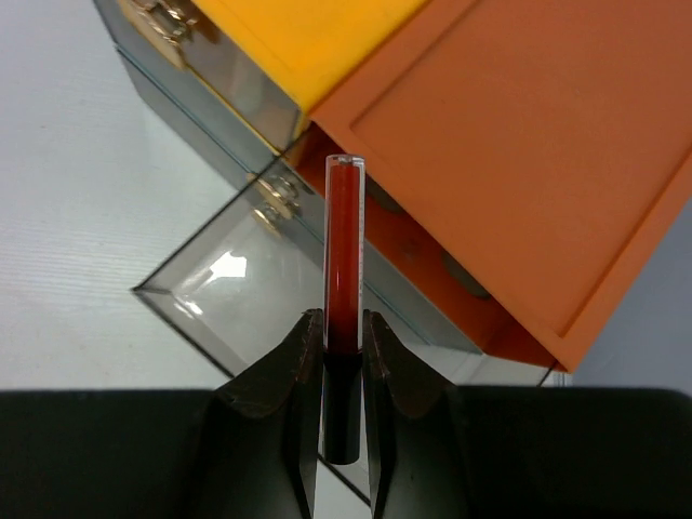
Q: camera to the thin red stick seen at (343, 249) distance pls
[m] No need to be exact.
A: 0.13 m.
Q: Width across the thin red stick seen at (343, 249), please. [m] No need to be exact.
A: My estimate is 0.01 m.
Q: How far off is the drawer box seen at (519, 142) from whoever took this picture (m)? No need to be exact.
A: The camera is 0.20 m from the drawer box seen at (519, 142).
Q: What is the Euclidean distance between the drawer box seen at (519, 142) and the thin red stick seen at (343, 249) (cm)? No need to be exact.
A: About 12 cm apart.
